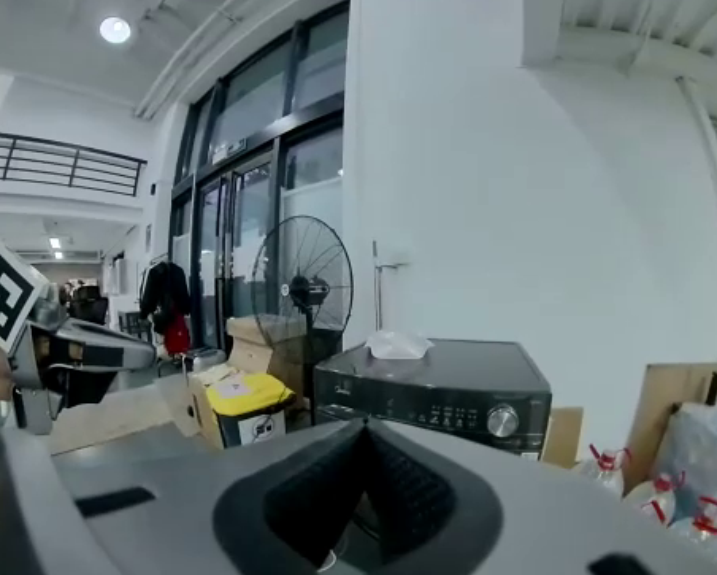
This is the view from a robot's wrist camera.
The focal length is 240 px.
- Which sits further from the lens, the spot at pixel (268, 385) or the machine near (441, 372)?
- The spot at pixel (268, 385)
- I need to know if the spot at pixel (197, 272) is closer than 430 cm to the camera. Answer yes or no.
- Yes
- Of the spot at pixel (555, 404) and the spot at pixel (305, 183), which lies nearer to the camera?
- The spot at pixel (555, 404)
